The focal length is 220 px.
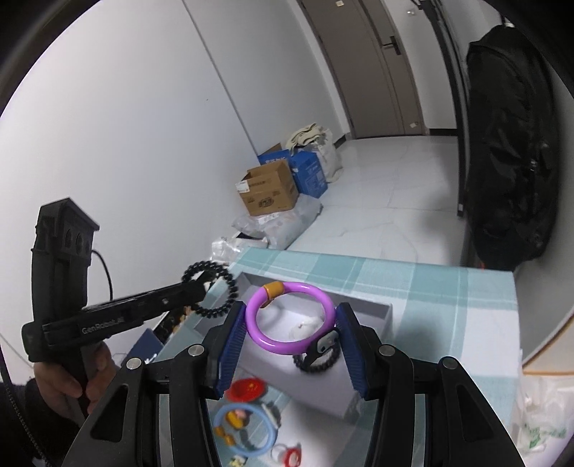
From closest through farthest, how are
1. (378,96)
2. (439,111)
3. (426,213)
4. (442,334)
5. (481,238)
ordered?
(442,334), (481,238), (426,213), (439,111), (378,96)

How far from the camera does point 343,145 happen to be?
7.020 feet

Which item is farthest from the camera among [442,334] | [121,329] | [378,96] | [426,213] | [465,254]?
[378,96]

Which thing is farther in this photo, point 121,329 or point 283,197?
point 283,197

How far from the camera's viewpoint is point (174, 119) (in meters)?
0.819

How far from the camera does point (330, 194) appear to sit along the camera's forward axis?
1389mm

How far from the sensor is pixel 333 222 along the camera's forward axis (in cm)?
114.2

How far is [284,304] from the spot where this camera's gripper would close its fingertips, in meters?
0.140

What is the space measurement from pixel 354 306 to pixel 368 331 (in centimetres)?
10.4

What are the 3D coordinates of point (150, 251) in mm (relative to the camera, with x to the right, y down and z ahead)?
(-642, 9, 856)

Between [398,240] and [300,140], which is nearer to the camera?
[398,240]

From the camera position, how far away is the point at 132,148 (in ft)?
2.293

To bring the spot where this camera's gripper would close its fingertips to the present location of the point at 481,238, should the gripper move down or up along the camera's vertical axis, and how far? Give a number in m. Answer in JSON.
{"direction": "up", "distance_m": 0.058}

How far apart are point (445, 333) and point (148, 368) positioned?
23.7 cm

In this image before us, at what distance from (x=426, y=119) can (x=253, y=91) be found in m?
1.657

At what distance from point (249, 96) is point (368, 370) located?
4.988 ft

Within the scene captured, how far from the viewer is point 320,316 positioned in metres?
0.236

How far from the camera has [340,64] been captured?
1640 mm

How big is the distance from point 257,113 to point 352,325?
1.479m

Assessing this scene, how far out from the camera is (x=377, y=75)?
1.555m

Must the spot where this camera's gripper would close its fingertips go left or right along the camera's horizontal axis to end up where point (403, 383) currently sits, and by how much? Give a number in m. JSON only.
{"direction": "right", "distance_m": 0.035}

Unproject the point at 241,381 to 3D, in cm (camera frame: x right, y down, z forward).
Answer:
(-5.7, 14.4, 20.8)

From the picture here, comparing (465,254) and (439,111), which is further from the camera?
(439,111)

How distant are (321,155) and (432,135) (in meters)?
1.381

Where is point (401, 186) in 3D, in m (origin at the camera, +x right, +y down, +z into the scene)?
(0.656, -0.380, 1.177)

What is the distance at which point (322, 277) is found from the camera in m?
0.298

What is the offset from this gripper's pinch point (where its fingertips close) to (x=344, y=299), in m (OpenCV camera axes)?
(0.045, 0.008, 0.061)
